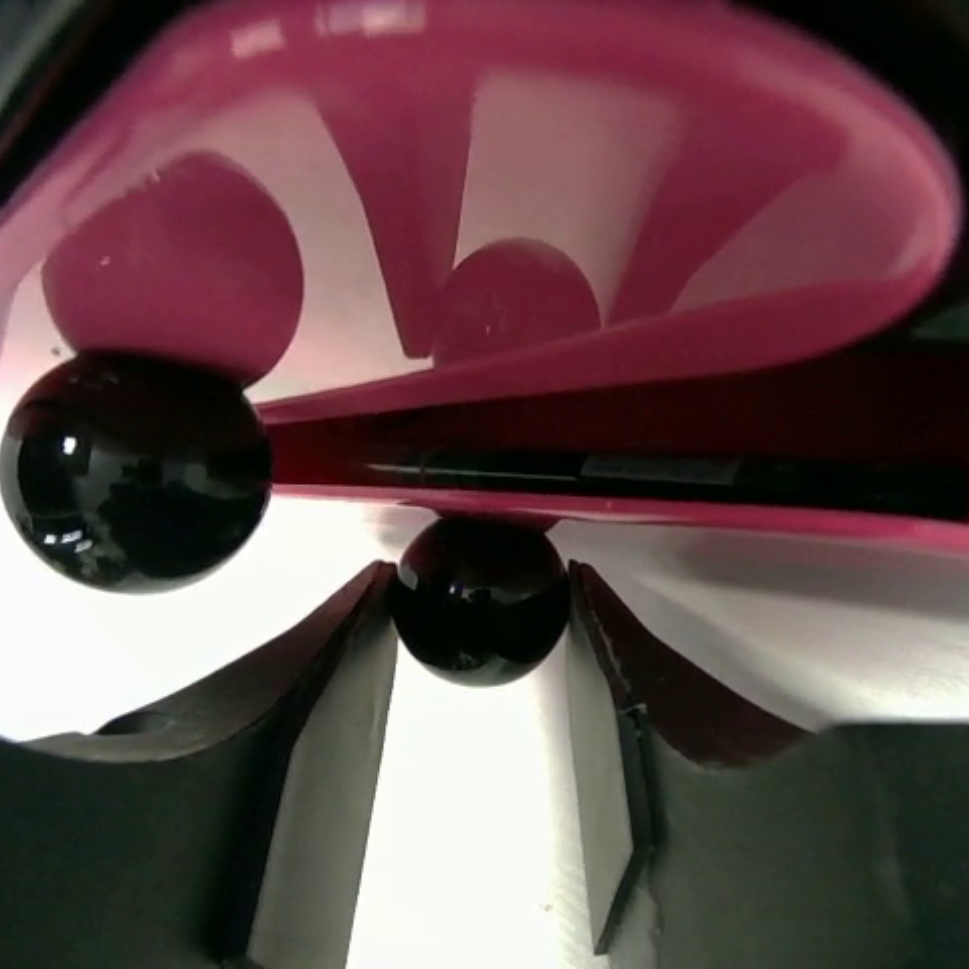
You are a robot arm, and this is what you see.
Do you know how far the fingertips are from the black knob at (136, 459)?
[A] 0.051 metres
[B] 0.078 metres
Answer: B
